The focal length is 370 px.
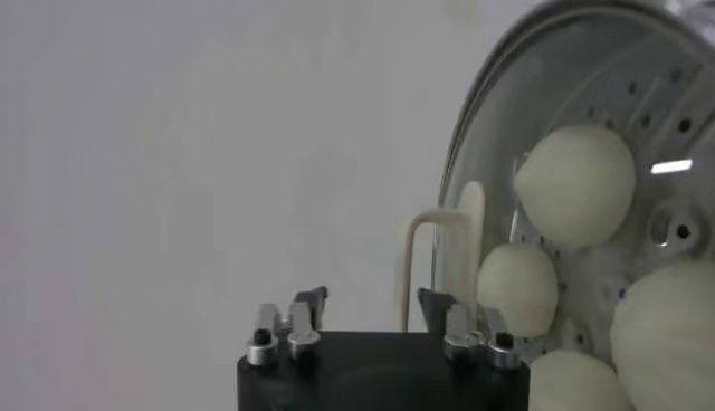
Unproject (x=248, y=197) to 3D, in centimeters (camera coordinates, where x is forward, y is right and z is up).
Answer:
(53.9, -16.2, 1.4)

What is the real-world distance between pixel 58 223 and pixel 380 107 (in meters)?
0.49

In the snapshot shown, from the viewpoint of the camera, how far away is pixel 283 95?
20.99 inches

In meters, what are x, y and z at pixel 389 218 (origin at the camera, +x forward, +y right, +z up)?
(0.545, 0.044, -0.017)

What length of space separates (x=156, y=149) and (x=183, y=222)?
0.368ft

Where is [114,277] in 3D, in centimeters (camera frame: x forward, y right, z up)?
(52.2, -35.1, -10.1)

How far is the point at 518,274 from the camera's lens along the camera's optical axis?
25.9 cm

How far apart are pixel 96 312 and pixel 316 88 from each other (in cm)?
45.0

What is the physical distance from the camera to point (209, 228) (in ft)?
1.75

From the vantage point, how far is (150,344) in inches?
20.58

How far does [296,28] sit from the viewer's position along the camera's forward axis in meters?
0.53

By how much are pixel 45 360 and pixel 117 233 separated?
0.20 m

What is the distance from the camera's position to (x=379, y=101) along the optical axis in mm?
537

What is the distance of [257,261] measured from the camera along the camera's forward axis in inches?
21.07

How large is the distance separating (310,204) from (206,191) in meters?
0.15

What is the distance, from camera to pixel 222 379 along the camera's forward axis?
524 mm

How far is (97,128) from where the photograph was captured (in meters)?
0.52

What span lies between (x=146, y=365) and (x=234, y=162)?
12.46 inches
